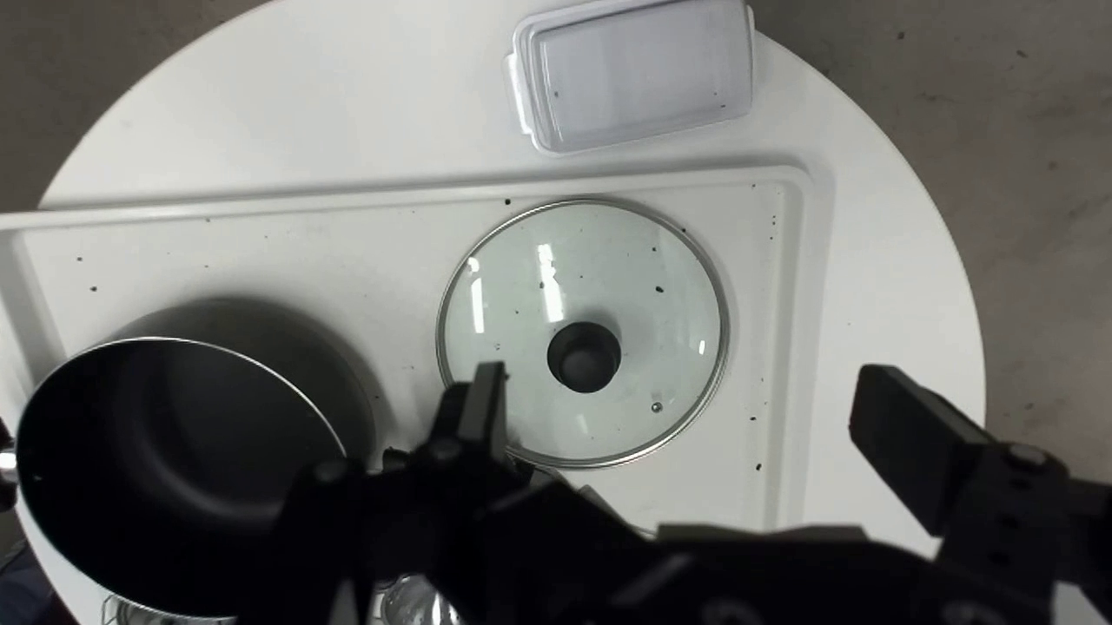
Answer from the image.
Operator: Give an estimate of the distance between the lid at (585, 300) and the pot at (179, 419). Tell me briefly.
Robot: Between the lid at (585, 300) and the pot at (179, 419), the distance is 14.8 inches.
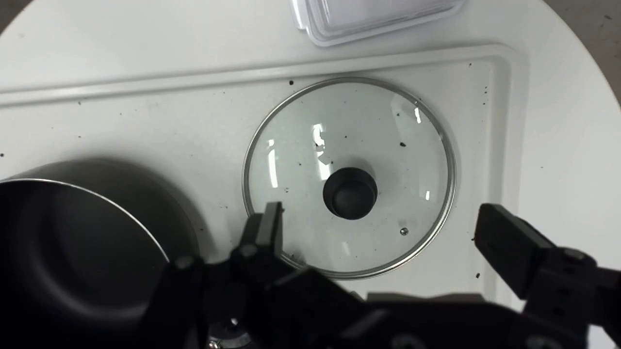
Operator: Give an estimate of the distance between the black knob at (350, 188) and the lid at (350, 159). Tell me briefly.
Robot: Between the black knob at (350, 188) and the lid at (350, 159), the distance is 2.1 inches.
